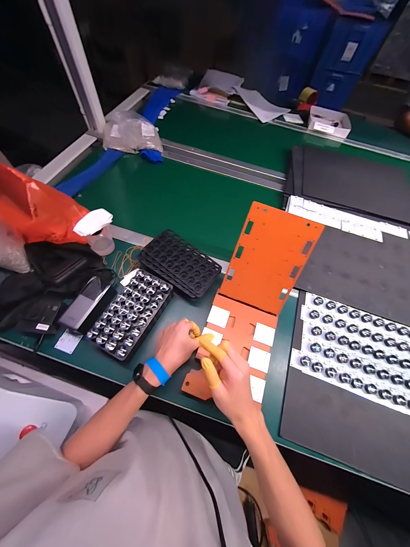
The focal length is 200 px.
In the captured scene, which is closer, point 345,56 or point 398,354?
point 398,354

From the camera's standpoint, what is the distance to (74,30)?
0.583 metres

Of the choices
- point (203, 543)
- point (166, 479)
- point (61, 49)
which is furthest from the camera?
point (61, 49)

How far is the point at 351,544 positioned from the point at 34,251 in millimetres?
1648

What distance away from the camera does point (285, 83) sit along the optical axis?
1.673 m

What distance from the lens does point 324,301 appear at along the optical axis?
55.3cm

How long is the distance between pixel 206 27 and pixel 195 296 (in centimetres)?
202.8

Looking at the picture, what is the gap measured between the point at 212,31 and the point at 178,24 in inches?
10.18

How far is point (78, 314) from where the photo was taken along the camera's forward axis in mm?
441

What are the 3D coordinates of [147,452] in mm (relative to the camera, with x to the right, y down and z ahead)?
(-88, 273, 298)

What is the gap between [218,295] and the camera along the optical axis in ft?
1.686

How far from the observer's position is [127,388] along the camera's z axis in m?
0.370

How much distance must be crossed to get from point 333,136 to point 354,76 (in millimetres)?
1041

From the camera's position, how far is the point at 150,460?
0.932 feet

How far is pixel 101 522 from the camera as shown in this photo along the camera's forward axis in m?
0.194

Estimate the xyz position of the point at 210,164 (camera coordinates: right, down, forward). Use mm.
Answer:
(22, -439, 791)

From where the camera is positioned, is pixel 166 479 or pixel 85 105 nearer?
pixel 166 479

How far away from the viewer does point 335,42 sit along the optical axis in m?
1.429

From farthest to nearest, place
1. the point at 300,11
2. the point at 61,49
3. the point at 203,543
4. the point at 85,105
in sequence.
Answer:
the point at 300,11
the point at 85,105
the point at 61,49
the point at 203,543

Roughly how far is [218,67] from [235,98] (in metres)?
0.974

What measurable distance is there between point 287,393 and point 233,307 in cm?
22.8

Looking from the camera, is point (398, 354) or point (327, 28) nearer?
point (398, 354)

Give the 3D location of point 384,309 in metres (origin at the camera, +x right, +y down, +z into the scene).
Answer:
(0.523, 0.106, 0.572)
